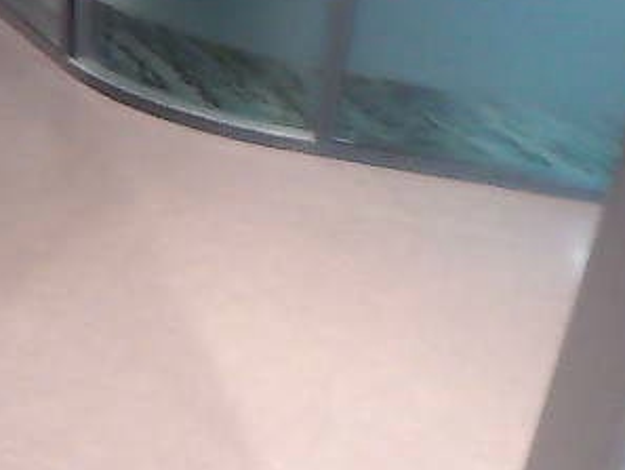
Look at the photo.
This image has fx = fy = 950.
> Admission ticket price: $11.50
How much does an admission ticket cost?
$11.50
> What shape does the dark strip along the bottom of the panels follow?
It follows a gentle curve that sweeps across the photo.
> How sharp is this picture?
Rather blurry and low in detail.
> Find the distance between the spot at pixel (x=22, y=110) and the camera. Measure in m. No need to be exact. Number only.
2.6
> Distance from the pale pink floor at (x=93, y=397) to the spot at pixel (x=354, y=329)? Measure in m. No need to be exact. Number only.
0.5
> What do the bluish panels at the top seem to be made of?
They look like glass or a similar glossy, see-through material.
